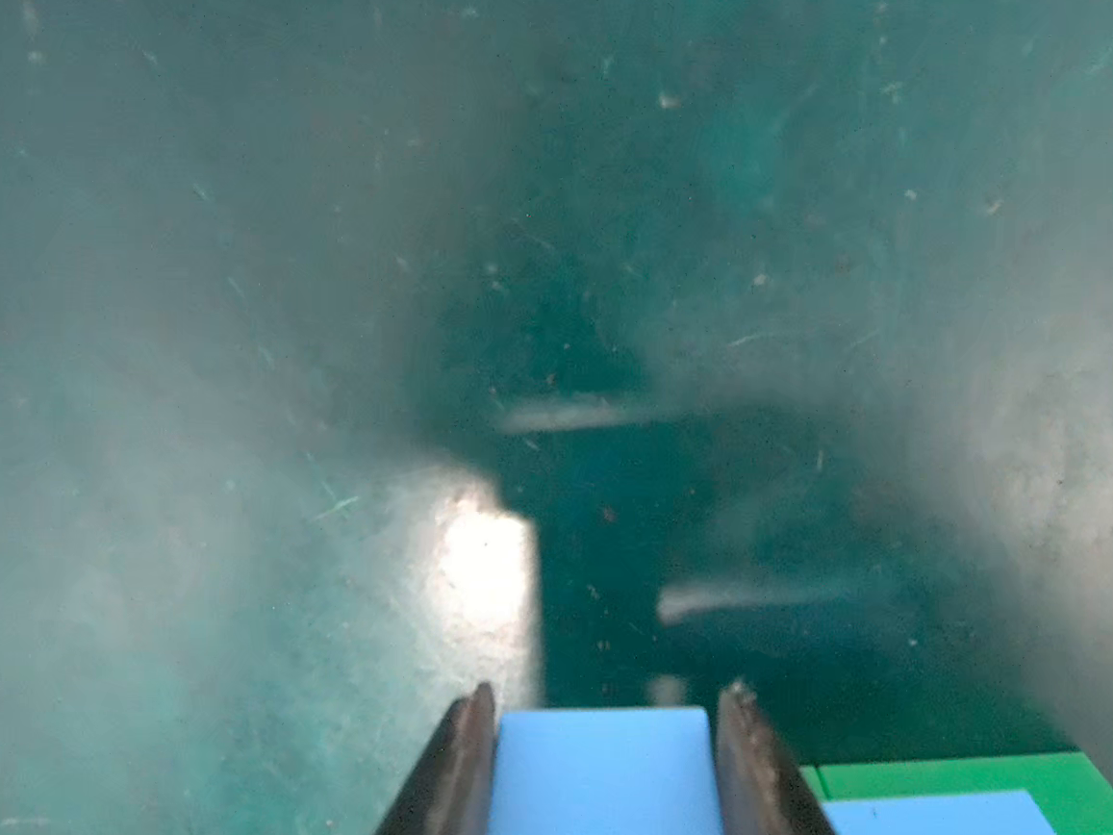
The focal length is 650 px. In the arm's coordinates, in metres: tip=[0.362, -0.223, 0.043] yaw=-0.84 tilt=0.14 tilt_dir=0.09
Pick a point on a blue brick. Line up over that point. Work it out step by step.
Blue brick: at (599, 780)
Spot straight below the gripper: (613, 746)
Offset right in the image ≈ -0.003 m
Offset up in the image ≈ 0.003 m
Image right, in the arm's axes = (cos(yaw), sin(yaw)) = (cos(-0.84), sin(-0.84)) = (0.667, -0.745)
Image up, in the arm's axes = (-sin(yaw), cos(yaw)) = (0.745, 0.667)
Move = offset right × image right + offset up × image up = -0.003 × (0.667, -0.745) + 0.003 × (0.745, 0.667) = (0.000, 0.004) m
Goal = tip + move = (0.362, -0.223) + (0.000, 0.004) = (0.362, -0.219) m
Distance to move = √(0.000² + 0.004²) = 0.004 m
Lined up to begin with (within 0.02 m)? 0.004 < 0.02, so yes
